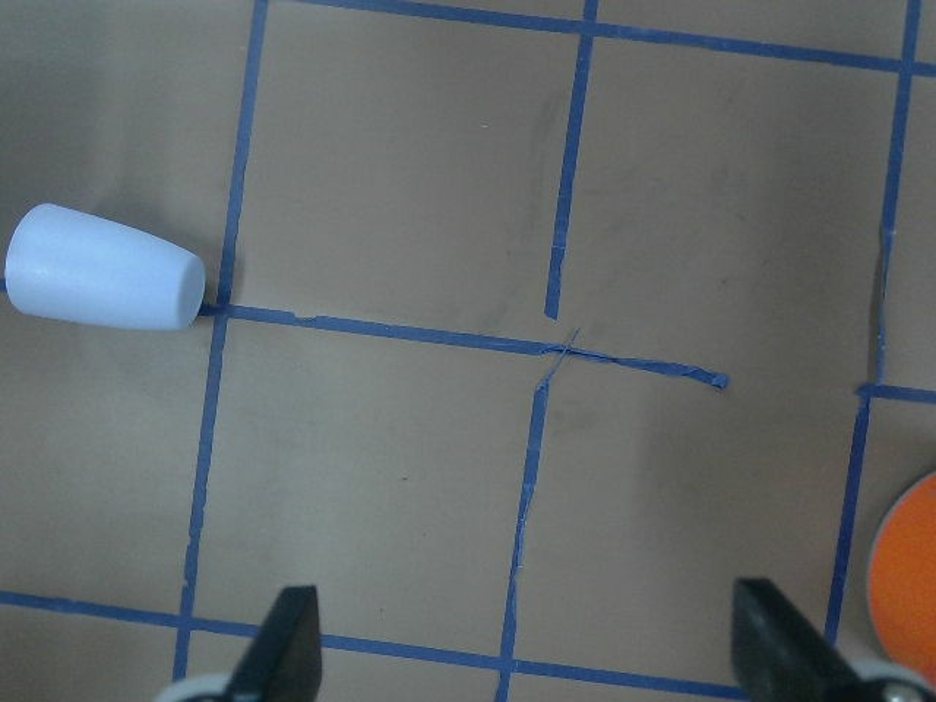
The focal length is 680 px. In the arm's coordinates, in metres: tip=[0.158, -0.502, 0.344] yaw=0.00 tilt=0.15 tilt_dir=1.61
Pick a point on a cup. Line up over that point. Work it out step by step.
Cup: at (79, 266)
Where the gripper would land: (495, 449)
Gap right in the picture ≈ -0.268 m
Gap up in the picture ≈ 0.131 m
Picture right, in the arm's axes = (cos(yaw), sin(yaw)) = (cos(0.00), sin(0.00)) = (1.000, 0.000)
Picture up, in the arm's axes = (-sin(yaw), cos(yaw)) = (0.000, 1.000)
Move = gap right * picture right + gap up * picture up = -0.268 * (1.000, 0.000) + 0.131 * (0.000, 1.000) = (-0.268, 0.131) m
New position = tip + move = (0.158, -0.502) + (-0.268, 0.131) = (-0.110, -0.371) m
Length of the move = sqrt((-0.268)^2 + 0.131^2) = 0.298 m
Already lined up (within 0.02 m)? 0.298 >= 0.02, so no
